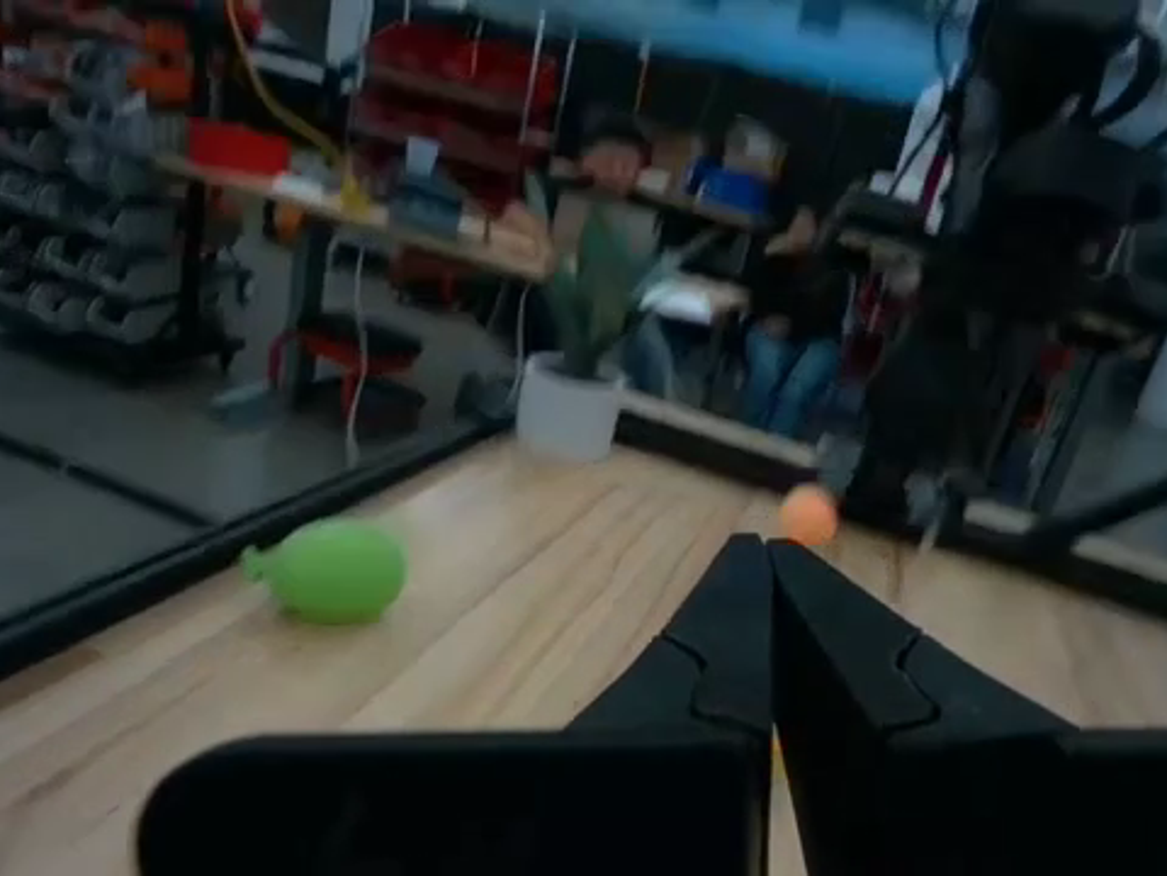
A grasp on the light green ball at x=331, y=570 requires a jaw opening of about 5.5 cm.
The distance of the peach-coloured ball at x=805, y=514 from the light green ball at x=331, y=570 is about 37.7 cm.
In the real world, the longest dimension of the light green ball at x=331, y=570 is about 8.3 cm.
